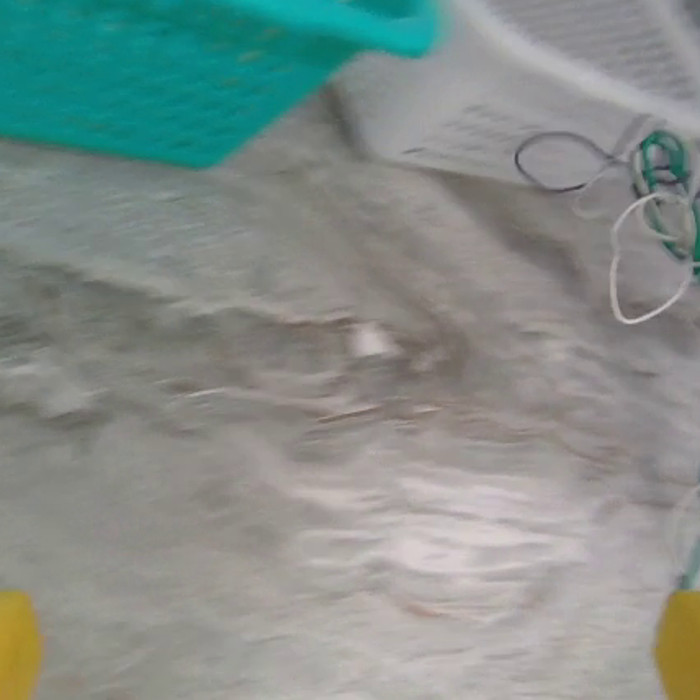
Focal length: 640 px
Question: If you cut the photo in half but wanted to keep the part of the teal basket at 152,76, which half would you throw away, left or right? Format: JSON
Answer: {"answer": "right"}

Question: Relative to the white basket at 527,66, is steering to the left a move away from or toward it? Format: JSON
Answer: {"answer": "away from"}

